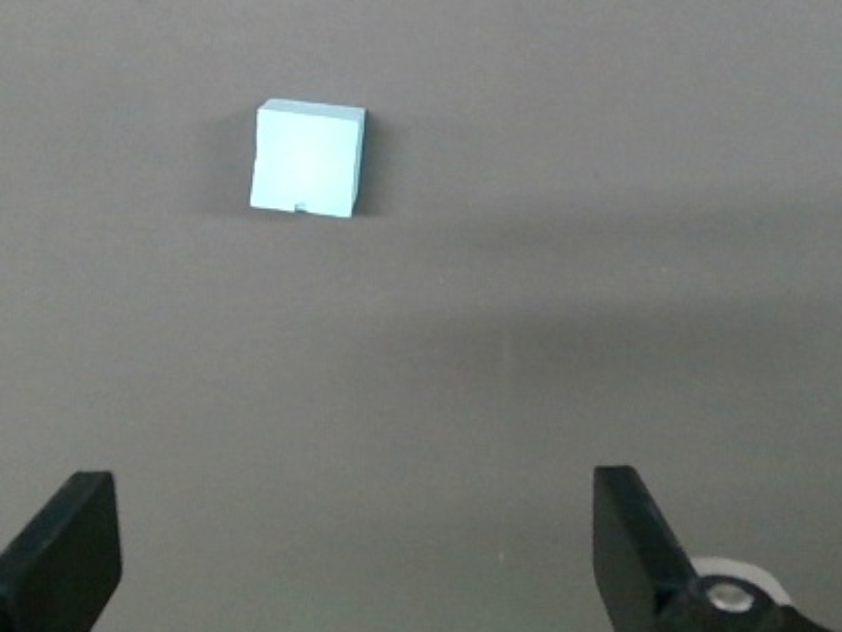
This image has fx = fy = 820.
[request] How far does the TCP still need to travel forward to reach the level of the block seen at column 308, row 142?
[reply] 0.319 m along the approach axis.
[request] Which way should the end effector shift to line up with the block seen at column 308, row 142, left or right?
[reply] Confirmed: left.
